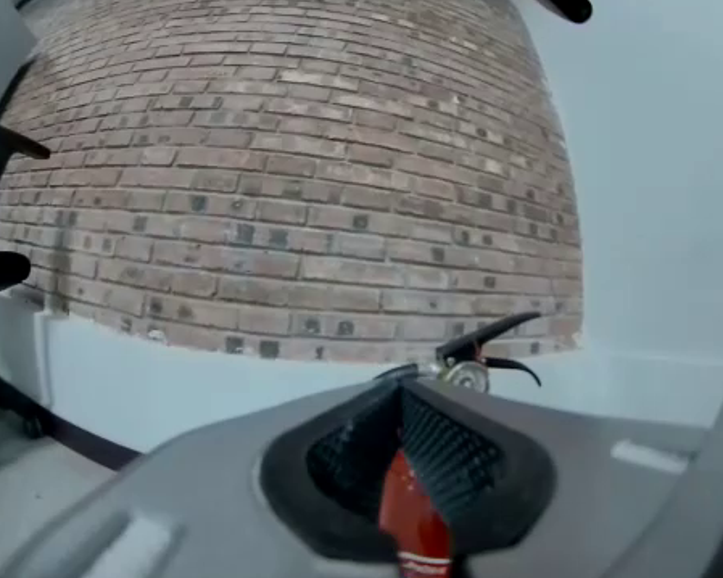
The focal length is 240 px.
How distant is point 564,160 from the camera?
2.081ft

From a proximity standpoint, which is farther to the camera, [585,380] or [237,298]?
[585,380]

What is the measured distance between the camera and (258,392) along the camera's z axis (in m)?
0.47

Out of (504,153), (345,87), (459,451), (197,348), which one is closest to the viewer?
(459,451)

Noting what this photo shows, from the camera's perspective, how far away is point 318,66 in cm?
50.6

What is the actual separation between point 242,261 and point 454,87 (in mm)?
784

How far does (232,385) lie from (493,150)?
0.90 meters

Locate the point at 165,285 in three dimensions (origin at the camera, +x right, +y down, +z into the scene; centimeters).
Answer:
(-42.4, 0.3, 45.6)

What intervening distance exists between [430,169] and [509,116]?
418 millimetres

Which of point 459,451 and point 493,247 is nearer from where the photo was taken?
point 459,451

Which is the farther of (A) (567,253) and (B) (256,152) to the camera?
(A) (567,253)

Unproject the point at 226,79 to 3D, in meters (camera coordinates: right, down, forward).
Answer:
(-0.378, -0.541, 0.468)

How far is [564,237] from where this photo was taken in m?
0.62

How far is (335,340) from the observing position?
20.10 inches

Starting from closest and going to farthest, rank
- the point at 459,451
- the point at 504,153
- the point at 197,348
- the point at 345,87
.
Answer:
the point at 459,451, the point at 197,348, the point at 345,87, the point at 504,153

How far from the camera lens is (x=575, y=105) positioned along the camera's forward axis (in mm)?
557

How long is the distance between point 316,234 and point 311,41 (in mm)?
612

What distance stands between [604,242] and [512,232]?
0.35 m

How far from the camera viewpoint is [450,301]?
1.805 ft

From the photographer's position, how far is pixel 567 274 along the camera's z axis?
24.23 inches

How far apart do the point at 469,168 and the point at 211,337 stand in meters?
0.75

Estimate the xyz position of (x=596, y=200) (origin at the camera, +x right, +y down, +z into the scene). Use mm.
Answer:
(777, -277, 557)

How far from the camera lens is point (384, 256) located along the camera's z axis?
52.9 centimetres
